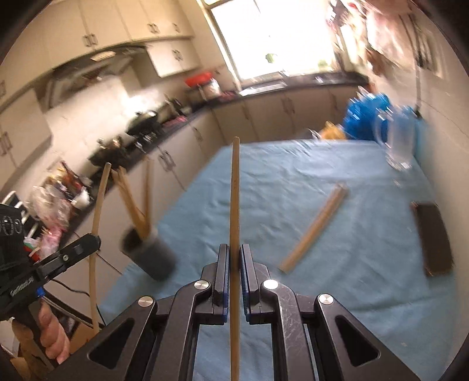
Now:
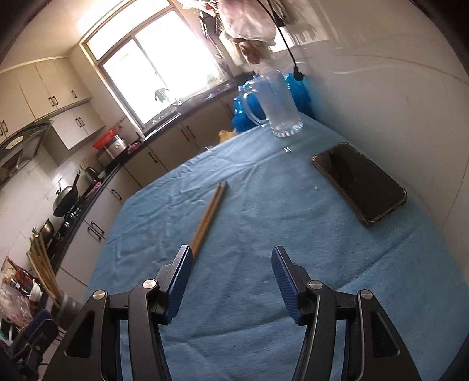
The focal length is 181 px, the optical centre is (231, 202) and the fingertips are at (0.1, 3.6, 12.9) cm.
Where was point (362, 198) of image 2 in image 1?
[432, 254]
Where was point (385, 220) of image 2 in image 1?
[436, 277]
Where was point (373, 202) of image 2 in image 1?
[437, 261]
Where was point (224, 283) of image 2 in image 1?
[332, 271]
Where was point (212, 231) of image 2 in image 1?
[330, 223]
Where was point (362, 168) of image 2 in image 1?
[439, 232]
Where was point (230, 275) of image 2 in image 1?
[338, 267]
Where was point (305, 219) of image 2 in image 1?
[397, 249]
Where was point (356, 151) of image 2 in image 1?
[439, 215]
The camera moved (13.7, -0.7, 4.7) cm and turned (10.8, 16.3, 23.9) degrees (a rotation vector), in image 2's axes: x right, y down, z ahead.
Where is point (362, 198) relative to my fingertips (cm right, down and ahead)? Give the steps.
Match in image 1: (432, 254)
Lens distortion: too large to triangulate
Depth ≈ 18.1 cm
Right of the camera ≈ 16.3 cm
Down from the camera ≈ -0.5 cm
From the fingertips = (right, down, depth) - fingertips = (16.3, -0.5, 18.1) - (0.1, 3.6, 12.9) = (16.2, -4.1, 5.2) cm
Between the fingers? no
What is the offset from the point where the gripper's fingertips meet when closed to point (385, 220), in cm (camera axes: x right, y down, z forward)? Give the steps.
Match in image 1: (436, 277)
Lens distortion: too large to triangulate
Depth ≈ 15.2 cm
Right of the camera ≈ 17.9 cm
Down from the camera ≈ 2.1 cm
From the fingertips = (right, down, depth) - fingertips = (17.9, 2.1, 15.2) - (0.1, 3.6, 12.9) = (17.8, -1.5, 2.3) cm
Between the fingers? no
